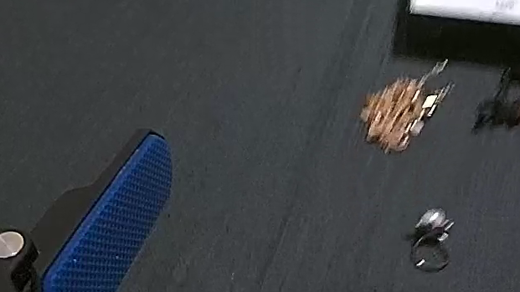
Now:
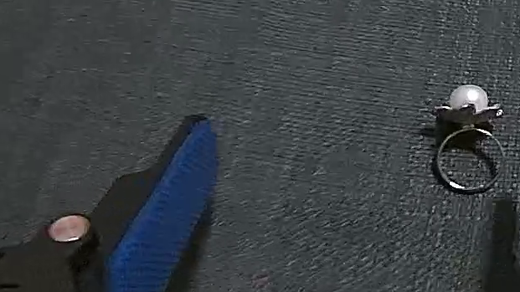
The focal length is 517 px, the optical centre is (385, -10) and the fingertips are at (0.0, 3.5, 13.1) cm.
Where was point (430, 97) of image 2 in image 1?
[411, 217]
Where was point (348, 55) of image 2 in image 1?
[363, 194]
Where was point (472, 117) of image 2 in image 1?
[435, 228]
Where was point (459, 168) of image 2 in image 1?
[425, 257]
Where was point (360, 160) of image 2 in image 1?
[369, 252]
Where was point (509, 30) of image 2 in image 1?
[461, 178]
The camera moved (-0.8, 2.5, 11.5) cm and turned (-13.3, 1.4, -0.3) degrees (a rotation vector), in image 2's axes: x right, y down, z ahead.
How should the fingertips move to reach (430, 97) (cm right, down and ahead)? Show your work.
Match in image 1: (411, 217)
Lens distortion: large, but it has little effect on this depth
Without the rotation = (411, 217) rotated by (13.3, -1.4, 0.3) degrees = (396, 85)
Shift in x = 396 - 430 = -34 px
Pixels from centre = 396 - 385 = 11 px
Depth = (focal length * move right - pixels from centre * move ahead) / shift = (517 * (-0.8) - 11 * 11.5) / (-34) = (-413.6 - 126.5) / (-34) = -540.1 / (-34) = 15.9 cm
Right of the camera = (x - centre x) * depth / focal length = (430 - 385) * 15.9 / 517 = 1.4 cm
Down from the camera = (y - centre y) * depth / focal length = (97 - (-10)) * 15.9 / 517 = 3.3 cm
Offset = (right, down, depth) - fingertips = (1.4, 3.3, 15.9) - (0.0, 3.5, 13.1) = (1.4, -0.2, 2.8) cm
Would the fingertips close on that exact spot? no
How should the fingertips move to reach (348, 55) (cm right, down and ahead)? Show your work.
Match in image 1: (363, 194)
Lens distortion: too large to triangulate
Estimated depth: about 16.1 cm
Right of the camera = (x - centre x) * depth / focal length = (348 - 385) * 16.1 / 517 = -1.2 cm
Down from the camera = (y - centre y) * depth / focal length = (55 - (-10)) * 16.1 / 517 = 2.0 cm
Offset = (right, down, depth) - fingertips = (-1.2, 2.0, 16.1) - (0.0, 3.5, 13.1) = (-1.2, -1.5, 3.0) cm
Would the fingertips close on that exact spot? no
